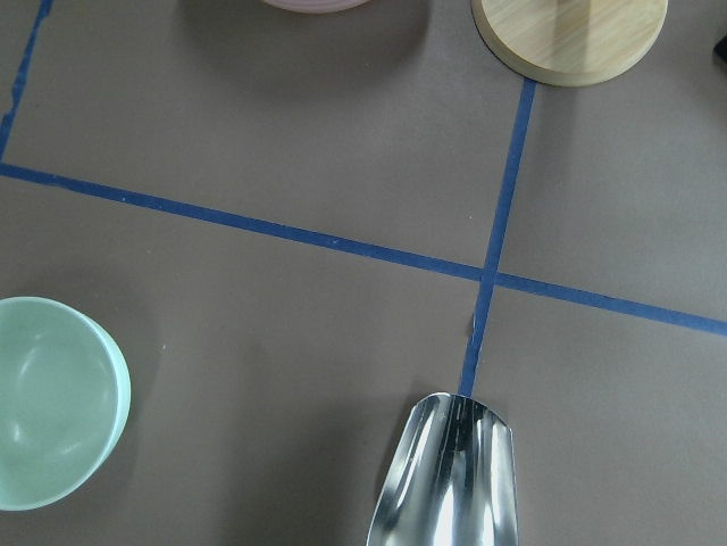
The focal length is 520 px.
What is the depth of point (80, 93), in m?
0.433
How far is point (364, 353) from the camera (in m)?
0.388
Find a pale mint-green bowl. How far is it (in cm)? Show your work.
Position in the image: (64, 372)
Endpoints: (65, 305), (65, 495)
Apparent span = 495 - 305 = 190 px
True span ≈ 13.0 cm
Depth = focal length × true span / apparent span = 520 × 13.0 / 190 = 35.6 cm
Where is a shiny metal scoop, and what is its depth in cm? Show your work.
Position in the image: (448, 494)
Endpoints: (390, 469), (512, 469)
Apparent span = 512 - 390 = 122 px
True span ≈ 8.4 cm
Depth = focal length × true span / apparent span = 520 × 8.4 / 122 = 35.8 cm
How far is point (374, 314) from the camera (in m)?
0.393
